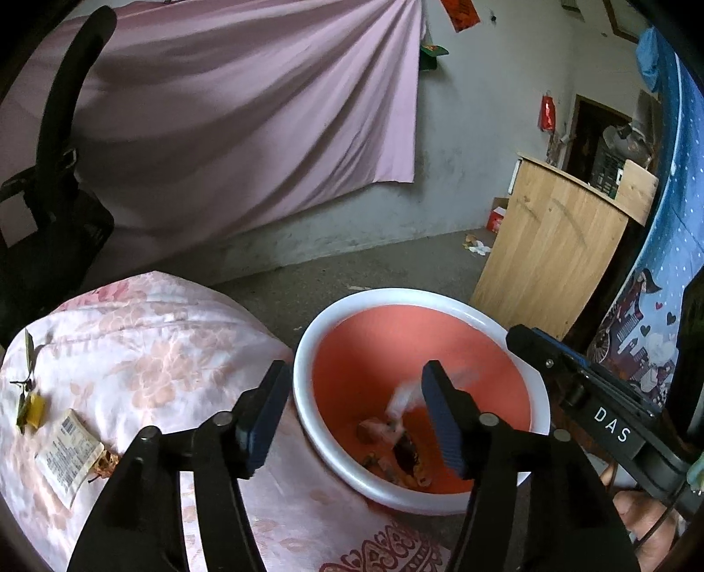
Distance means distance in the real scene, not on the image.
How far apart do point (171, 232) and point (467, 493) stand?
101.1 centimetres

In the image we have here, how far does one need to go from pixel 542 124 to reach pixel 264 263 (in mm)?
2817

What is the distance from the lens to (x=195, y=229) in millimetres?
815

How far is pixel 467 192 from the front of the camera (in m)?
1.705

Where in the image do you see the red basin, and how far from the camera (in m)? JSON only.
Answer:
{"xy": [303, 387], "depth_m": 0.214}

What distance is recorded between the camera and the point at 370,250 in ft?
4.803

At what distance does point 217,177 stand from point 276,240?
0.402 m

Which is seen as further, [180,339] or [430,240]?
[430,240]

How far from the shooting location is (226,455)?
0.201ft

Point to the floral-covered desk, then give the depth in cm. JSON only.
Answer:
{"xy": [175, 352], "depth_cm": 17.9}

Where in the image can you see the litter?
[396, 449]

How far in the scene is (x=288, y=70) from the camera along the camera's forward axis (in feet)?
2.156

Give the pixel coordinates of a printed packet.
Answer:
[67, 453]

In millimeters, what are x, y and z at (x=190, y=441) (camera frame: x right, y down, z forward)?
(-52, 46, 66)

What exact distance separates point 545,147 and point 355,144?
2646 millimetres

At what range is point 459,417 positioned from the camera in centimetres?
7.7

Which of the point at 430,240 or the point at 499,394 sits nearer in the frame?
the point at 499,394

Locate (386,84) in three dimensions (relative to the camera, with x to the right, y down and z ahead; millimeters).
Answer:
(140, -888, 865)

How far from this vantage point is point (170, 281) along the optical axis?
25.2cm

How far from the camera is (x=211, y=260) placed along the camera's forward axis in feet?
3.203

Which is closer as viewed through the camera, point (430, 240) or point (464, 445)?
point (464, 445)
